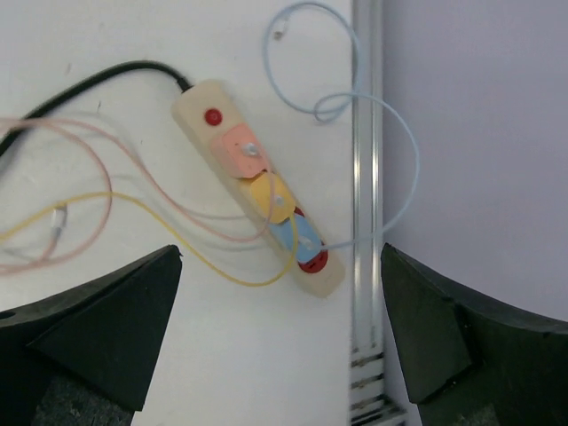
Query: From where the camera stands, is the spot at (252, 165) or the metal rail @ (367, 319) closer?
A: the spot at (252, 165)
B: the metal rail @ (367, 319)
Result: A
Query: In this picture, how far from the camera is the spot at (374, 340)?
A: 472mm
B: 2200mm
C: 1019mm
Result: A
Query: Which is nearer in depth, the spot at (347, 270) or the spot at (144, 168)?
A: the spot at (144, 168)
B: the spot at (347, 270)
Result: A
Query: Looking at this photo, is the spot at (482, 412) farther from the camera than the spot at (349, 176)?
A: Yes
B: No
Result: B
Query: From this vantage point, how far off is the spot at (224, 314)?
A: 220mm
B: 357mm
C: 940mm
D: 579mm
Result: B
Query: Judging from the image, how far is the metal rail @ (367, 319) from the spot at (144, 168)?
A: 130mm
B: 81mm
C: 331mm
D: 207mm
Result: C
